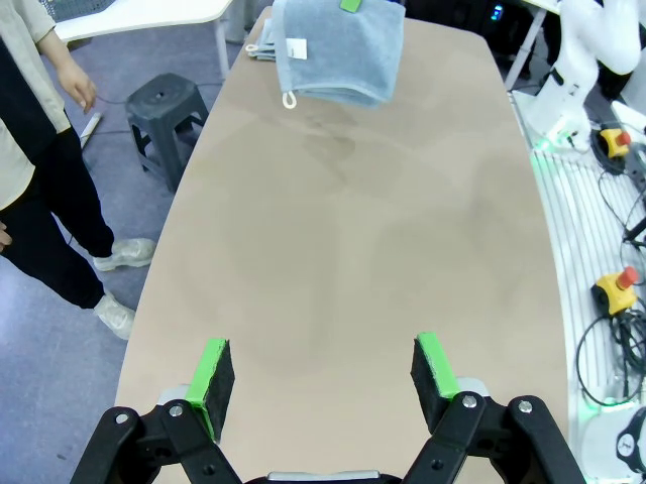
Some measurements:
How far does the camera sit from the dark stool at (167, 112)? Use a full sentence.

Seen from the camera, the dark stool at (167, 112) lies at a depth of 1242 millimeters.

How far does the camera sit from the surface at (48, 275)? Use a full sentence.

Seen from the camera, the surface at (48, 275) lies at a depth of 842 millimeters.

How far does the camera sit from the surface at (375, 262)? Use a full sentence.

Seen from the camera, the surface at (375, 262) lies at a depth of 483 millimeters.

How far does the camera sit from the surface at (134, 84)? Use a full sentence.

Seen from the camera, the surface at (134, 84) lies at a depth of 1986 millimeters.

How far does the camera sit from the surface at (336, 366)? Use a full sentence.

Seen from the camera, the surface at (336, 366) lies at a depth of 418 millimeters.

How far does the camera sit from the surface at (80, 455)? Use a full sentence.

Seen from the camera, the surface at (80, 455) lies at a depth of 1039 millimeters.

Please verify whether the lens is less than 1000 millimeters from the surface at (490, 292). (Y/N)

Y.

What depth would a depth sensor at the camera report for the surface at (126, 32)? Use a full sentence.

Measured from the camera, the surface at (126, 32) is 2318 millimeters away.

